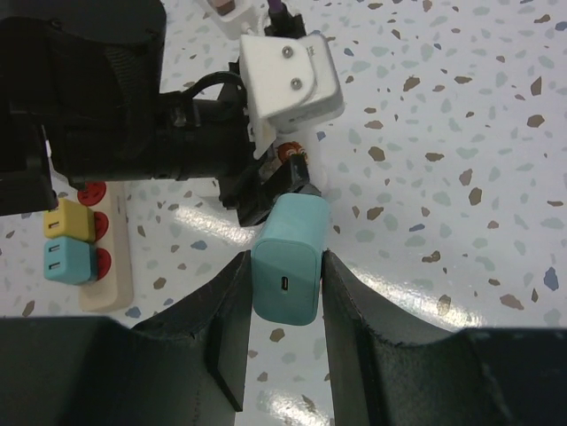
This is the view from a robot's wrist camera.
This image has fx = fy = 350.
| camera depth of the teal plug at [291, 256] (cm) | 12.9 |
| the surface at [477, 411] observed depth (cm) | 3.0 |
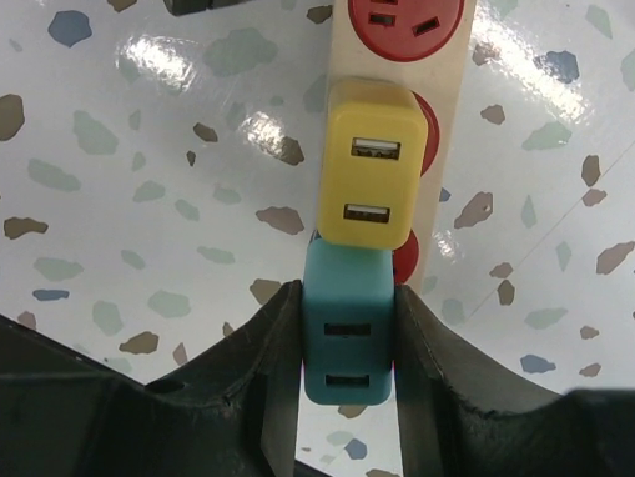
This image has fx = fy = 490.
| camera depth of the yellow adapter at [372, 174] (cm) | 12.7 |
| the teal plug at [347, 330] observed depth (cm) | 13.0 |
